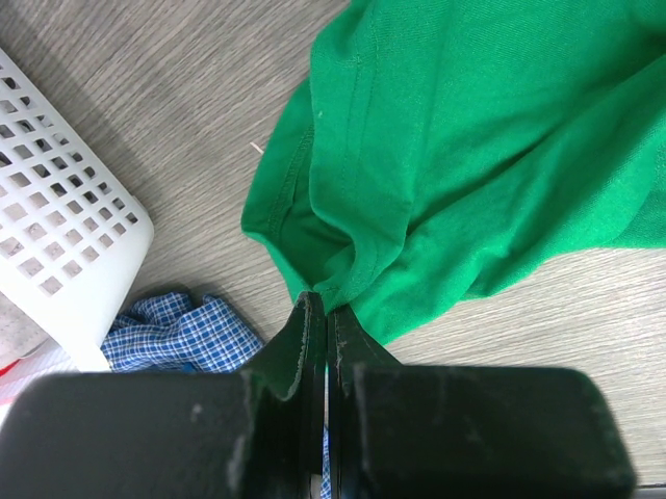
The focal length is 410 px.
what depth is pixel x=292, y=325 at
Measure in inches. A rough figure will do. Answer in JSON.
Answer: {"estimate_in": 4}
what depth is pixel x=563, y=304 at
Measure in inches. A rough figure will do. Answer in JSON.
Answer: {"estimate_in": 9}
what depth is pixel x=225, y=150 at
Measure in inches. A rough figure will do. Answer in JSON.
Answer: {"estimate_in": 9}
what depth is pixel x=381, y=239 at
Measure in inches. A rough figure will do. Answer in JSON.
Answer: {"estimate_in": 7}
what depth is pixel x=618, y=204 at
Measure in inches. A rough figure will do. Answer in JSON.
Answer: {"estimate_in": 6}
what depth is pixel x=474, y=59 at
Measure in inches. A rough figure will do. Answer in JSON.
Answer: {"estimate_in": 6}
